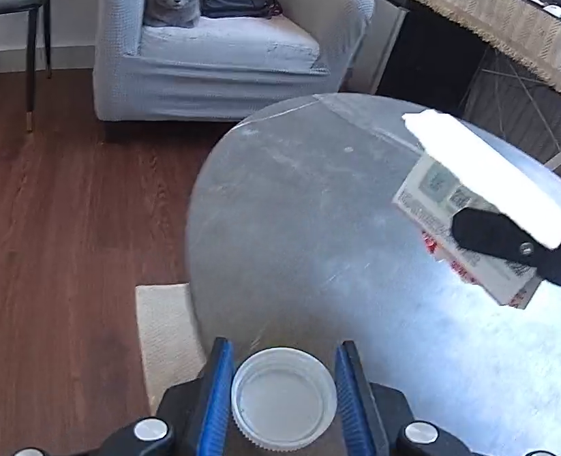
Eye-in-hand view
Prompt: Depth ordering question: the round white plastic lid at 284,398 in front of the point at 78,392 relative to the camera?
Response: Yep

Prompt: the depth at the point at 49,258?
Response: That's 78.3 cm.

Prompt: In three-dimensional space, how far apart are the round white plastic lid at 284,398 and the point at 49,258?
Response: approx 82.7 cm

